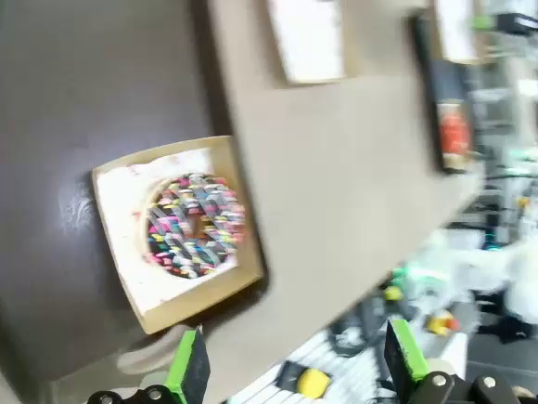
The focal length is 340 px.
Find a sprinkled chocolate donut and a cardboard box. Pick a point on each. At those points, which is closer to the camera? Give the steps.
Sprinkled chocolate donut: at (197, 217), depth ≈ 28.2 cm
Cardboard box: at (221, 287), depth ≈ 31.5 cm
Depths: 28.2 < 31.5
Closer to the camera: sprinkled chocolate donut
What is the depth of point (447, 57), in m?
0.411
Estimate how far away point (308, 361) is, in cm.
65.4
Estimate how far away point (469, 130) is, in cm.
78.9
